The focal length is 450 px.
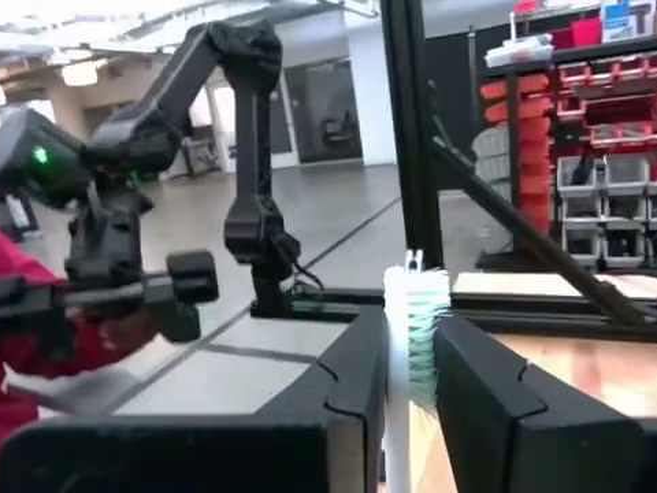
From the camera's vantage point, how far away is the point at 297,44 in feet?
17.059

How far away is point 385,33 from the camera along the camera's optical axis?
46.3cm

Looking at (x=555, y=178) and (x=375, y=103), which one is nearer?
(x=555, y=178)

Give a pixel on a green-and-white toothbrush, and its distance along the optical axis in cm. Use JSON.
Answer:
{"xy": [411, 341], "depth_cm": 9.7}

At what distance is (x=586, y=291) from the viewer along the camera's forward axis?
1.504 feet

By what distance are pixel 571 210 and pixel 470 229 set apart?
1.307 meters

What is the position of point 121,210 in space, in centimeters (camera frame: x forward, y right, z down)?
(41.7, -18.7, -3.3)

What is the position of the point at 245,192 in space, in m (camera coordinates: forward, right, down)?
(0.611, -0.110, -0.073)

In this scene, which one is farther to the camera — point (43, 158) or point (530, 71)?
point (530, 71)

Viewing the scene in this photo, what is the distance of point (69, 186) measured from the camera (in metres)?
0.399

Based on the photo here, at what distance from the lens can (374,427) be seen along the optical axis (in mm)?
68

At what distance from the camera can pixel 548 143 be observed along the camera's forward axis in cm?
221.1

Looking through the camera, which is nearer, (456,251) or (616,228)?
(616,228)

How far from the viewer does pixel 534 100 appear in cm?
220.7

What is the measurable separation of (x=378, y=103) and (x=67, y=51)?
351.6 centimetres

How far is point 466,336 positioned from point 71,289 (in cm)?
38.7

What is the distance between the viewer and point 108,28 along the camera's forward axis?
5.068 metres

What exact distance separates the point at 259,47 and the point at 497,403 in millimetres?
645
